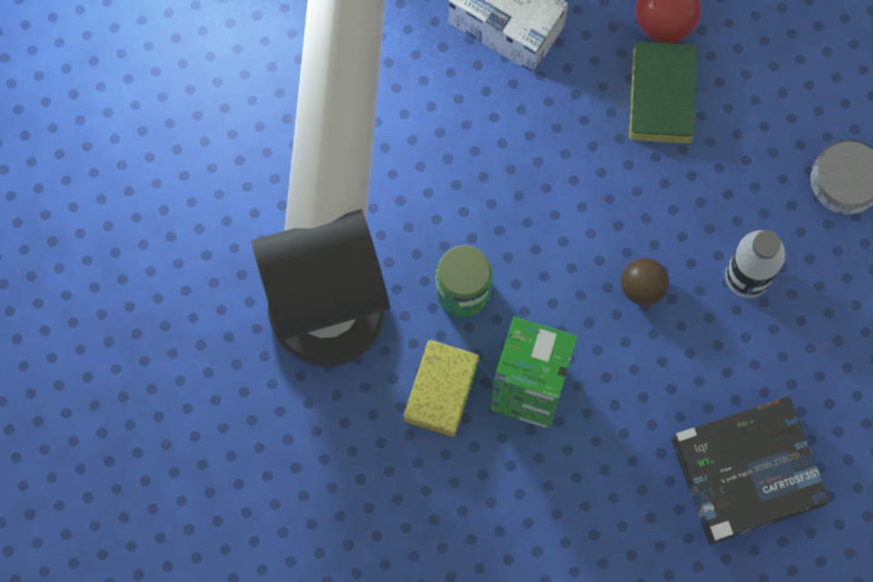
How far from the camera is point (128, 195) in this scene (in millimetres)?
2503

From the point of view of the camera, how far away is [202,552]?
94.72 inches

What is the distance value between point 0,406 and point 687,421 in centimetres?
80.0

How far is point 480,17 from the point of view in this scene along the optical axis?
2.47 meters

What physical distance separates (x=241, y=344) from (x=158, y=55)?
14.73 inches

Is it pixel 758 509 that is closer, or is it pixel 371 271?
pixel 371 271

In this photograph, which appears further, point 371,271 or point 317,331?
point 317,331

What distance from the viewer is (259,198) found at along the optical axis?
2502mm

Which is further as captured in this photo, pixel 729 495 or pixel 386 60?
pixel 386 60

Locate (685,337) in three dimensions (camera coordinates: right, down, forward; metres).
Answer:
(0.292, 0.055, 2.461)

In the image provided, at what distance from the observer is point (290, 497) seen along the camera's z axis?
7.939 feet

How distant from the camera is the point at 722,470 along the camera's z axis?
2.37 m

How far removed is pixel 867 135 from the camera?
8.257 ft

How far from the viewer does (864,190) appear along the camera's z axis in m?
2.46

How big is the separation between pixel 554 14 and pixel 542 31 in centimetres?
2.6

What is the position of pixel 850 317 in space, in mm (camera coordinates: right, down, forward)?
(487, 32, 2466)

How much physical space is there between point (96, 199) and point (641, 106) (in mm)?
658

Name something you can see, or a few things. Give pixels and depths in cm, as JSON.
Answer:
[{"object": "box", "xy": [532, 372], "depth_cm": 225.4}, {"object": "sponge", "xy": [441, 388], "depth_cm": 240.8}]
